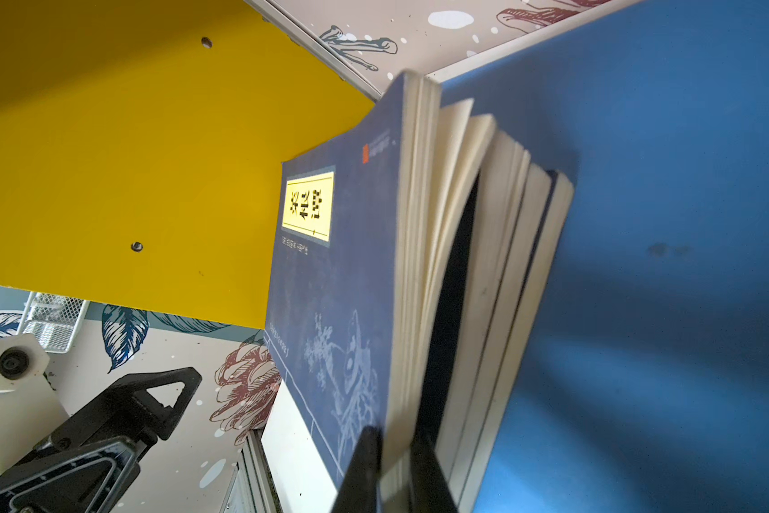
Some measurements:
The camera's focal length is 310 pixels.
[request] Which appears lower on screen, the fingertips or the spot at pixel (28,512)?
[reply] The spot at pixel (28,512).
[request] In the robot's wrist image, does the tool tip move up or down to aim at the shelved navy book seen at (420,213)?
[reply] Up.
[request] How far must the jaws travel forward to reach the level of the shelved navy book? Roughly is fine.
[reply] 0.01 m.
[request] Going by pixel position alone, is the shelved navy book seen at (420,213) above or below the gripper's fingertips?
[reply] Above.
